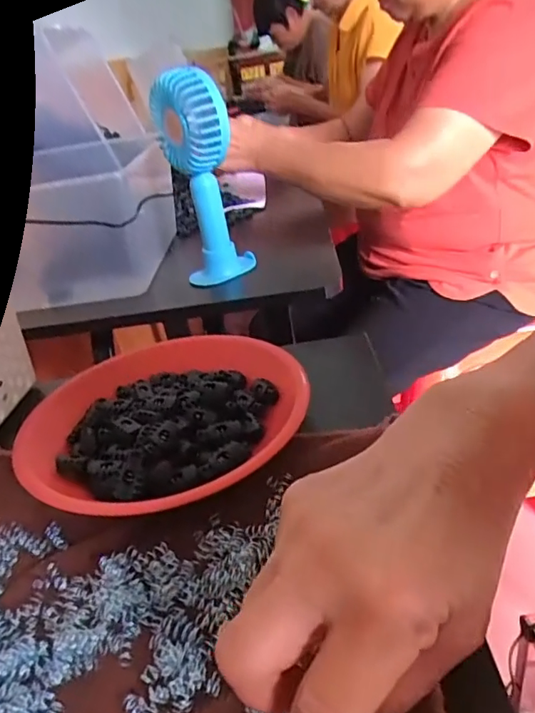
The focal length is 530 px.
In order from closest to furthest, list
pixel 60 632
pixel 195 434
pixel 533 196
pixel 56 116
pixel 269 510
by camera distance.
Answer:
pixel 60 632 → pixel 269 510 → pixel 195 434 → pixel 533 196 → pixel 56 116

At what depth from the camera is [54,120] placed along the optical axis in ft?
3.10

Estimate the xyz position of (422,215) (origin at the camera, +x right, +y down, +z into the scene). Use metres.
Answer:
(0.247, -0.225, 0.847)

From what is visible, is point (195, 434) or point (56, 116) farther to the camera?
point (56, 116)

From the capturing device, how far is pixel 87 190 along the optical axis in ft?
1.80

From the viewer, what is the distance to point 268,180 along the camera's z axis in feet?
2.87

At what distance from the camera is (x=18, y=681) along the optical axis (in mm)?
231

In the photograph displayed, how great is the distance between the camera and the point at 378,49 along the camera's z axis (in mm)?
1326

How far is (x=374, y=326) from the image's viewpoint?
901 millimetres

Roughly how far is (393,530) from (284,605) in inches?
1.76

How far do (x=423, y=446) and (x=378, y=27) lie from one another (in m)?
1.31

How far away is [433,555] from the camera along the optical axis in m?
0.17

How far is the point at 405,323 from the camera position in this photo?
0.89 metres

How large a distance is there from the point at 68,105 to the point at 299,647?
0.98 metres

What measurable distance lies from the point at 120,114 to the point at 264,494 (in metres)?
0.95

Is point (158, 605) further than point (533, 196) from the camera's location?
No

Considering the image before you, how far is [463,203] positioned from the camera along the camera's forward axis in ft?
2.63

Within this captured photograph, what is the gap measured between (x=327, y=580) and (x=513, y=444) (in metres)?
0.09

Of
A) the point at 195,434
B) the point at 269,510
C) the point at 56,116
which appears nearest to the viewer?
the point at 269,510

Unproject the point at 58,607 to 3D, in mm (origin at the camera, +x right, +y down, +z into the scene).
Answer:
(-103, 123, 262)

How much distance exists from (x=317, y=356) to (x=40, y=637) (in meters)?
0.28

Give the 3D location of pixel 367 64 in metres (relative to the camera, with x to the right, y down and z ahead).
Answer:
(0.265, -0.773, 1.406)

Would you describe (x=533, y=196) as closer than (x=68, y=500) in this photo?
No
